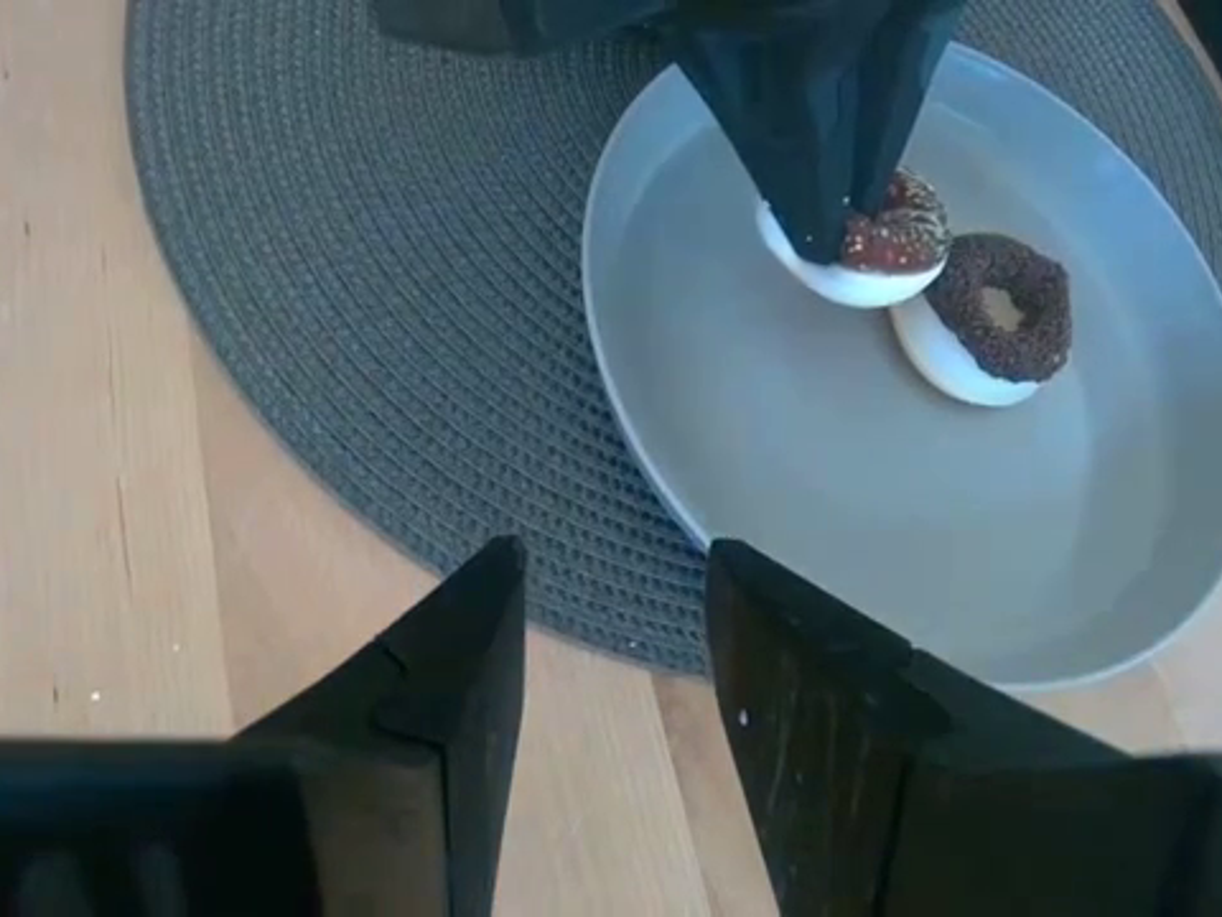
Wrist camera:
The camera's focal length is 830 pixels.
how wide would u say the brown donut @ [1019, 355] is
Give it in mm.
38 millimeters.
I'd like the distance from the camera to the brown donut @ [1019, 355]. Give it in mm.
215 millimeters.
